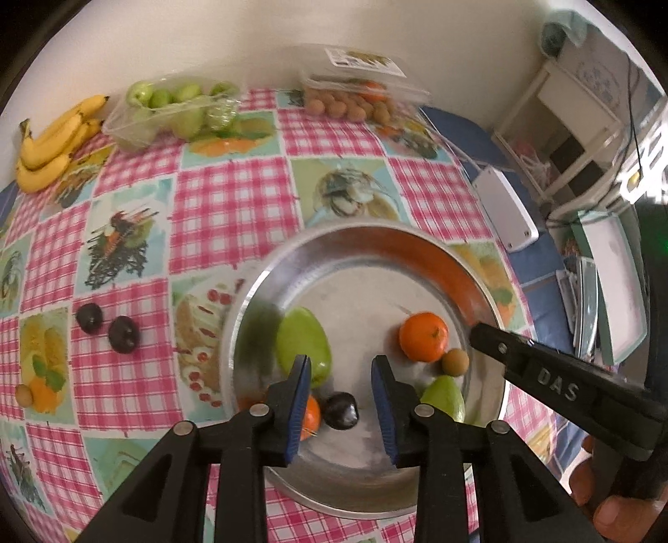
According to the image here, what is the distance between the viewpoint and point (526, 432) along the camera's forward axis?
20.1 centimetres

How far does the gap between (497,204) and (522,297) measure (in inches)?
4.97

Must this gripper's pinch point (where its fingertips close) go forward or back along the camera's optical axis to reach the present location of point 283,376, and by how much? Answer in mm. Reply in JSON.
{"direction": "forward", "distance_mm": 46}

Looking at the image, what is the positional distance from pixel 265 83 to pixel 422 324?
1.362 feet

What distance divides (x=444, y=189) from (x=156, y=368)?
36.1cm

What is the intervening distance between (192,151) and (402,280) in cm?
27.1

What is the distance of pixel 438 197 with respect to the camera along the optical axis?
281 millimetres

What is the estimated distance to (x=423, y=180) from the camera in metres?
0.286

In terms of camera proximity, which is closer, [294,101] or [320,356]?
[320,356]

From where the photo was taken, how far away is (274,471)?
0.126 meters

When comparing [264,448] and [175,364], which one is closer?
[264,448]

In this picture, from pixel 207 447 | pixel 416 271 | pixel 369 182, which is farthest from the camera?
pixel 369 182

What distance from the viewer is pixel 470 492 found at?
0.168 m

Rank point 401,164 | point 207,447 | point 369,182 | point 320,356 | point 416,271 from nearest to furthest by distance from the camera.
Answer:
1. point 207,447
2. point 320,356
3. point 416,271
4. point 369,182
5. point 401,164

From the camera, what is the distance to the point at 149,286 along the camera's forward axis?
173 millimetres

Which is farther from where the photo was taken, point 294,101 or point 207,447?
point 294,101

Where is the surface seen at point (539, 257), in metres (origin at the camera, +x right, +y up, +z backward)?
(0.312, 0.057, -0.306)

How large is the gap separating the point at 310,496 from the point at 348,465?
4.7 cm

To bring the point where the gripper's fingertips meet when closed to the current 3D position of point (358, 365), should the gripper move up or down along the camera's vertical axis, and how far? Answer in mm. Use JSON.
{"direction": "down", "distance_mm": 21}

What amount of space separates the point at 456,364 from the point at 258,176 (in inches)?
10.11

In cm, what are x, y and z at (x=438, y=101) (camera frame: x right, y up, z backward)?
(20.4, 39.4, -38.5)

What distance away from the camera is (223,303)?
0.185 m

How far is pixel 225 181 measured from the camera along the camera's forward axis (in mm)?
222

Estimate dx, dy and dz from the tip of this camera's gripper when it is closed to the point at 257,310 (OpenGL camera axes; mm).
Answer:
(-55, 23, -39)

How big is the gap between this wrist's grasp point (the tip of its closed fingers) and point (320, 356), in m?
0.031

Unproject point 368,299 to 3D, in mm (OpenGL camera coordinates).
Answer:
(25, -4, -214)

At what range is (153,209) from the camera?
196 mm
